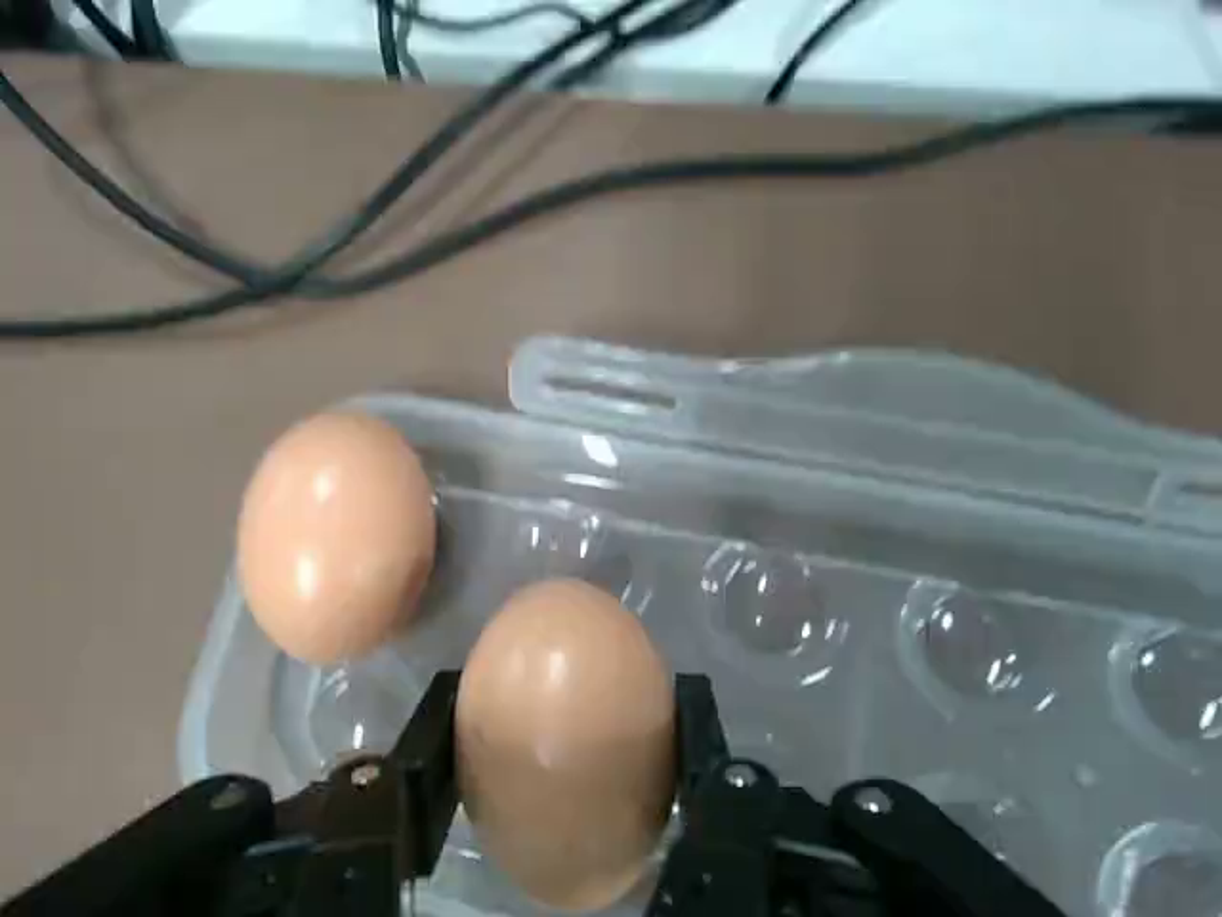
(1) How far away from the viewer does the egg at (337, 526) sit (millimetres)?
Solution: 160
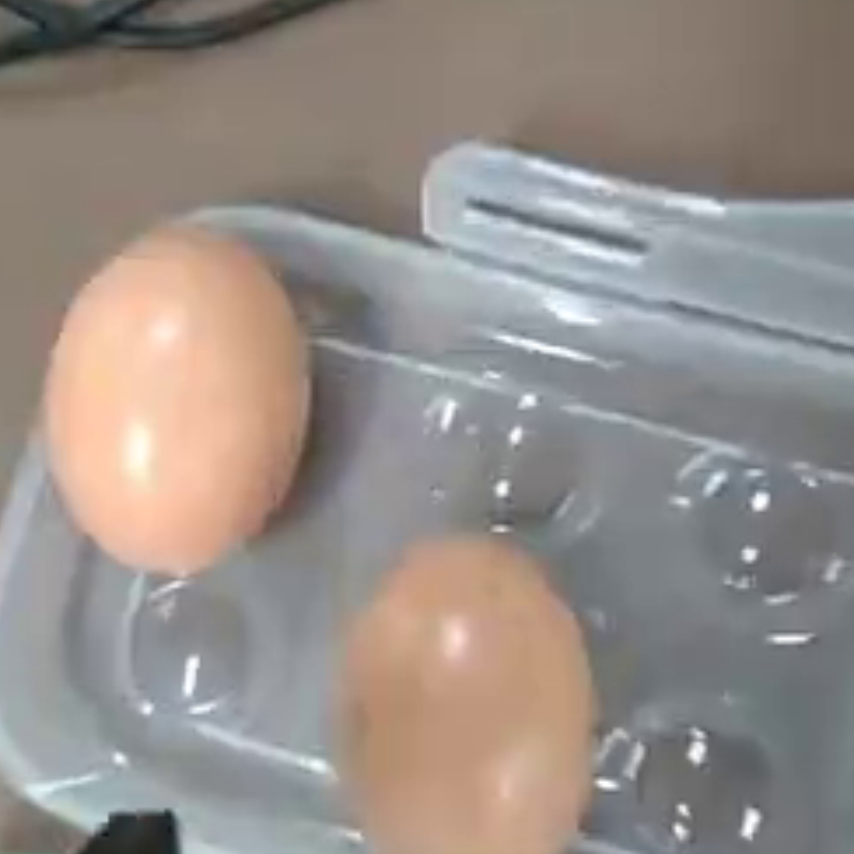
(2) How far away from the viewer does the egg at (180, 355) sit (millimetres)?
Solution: 217
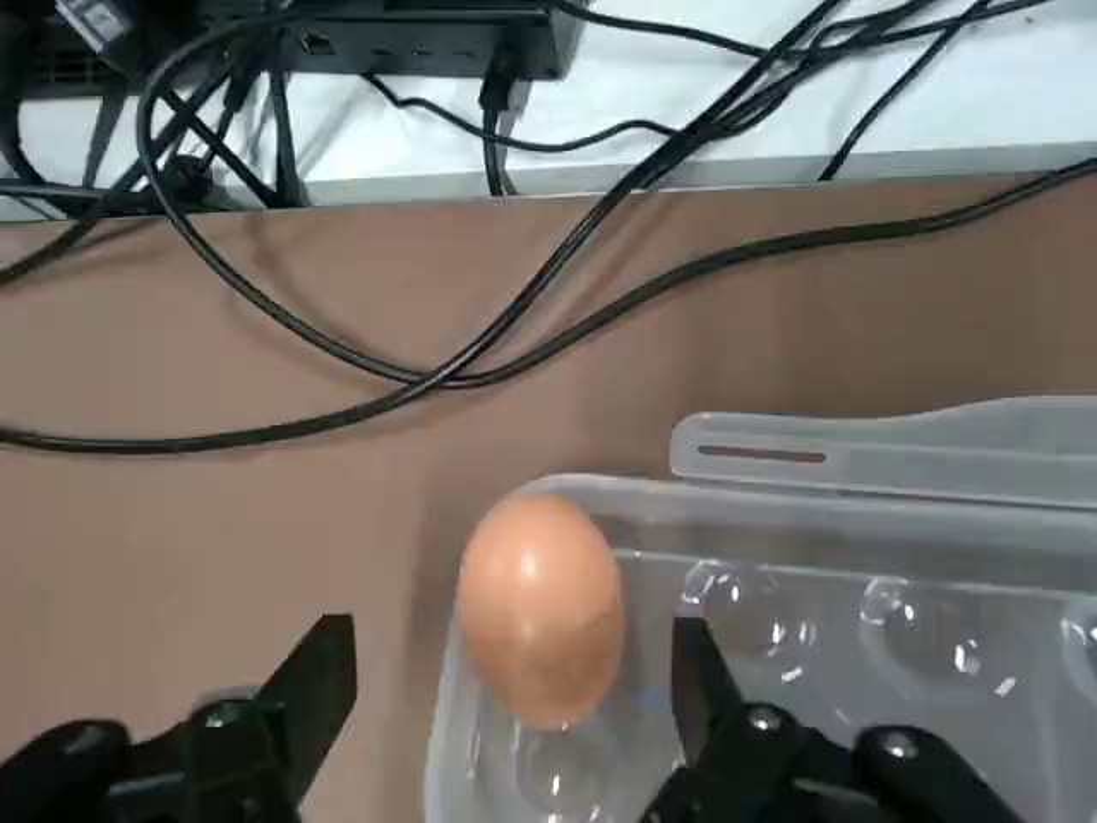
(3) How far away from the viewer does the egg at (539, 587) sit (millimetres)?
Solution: 163
